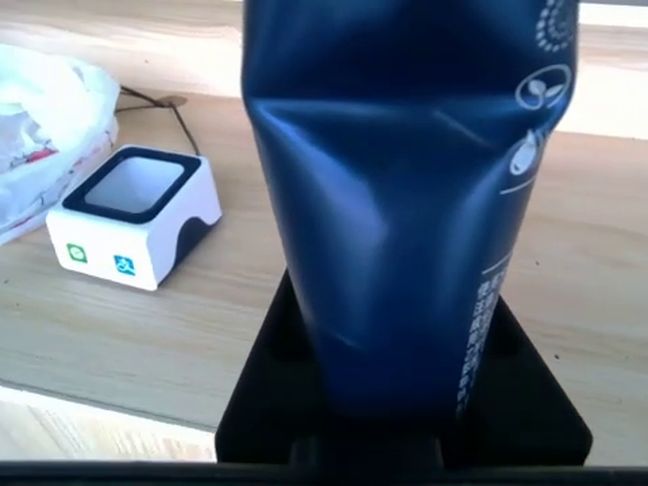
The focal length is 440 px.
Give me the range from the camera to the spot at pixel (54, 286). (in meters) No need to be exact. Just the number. 0.37
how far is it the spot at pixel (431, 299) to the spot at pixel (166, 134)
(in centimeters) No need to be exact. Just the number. 61
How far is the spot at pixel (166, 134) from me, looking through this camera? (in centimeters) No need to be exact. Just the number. 60
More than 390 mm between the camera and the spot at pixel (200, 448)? Nope
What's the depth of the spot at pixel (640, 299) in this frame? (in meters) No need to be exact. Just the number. 0.36
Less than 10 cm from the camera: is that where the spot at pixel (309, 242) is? Yep
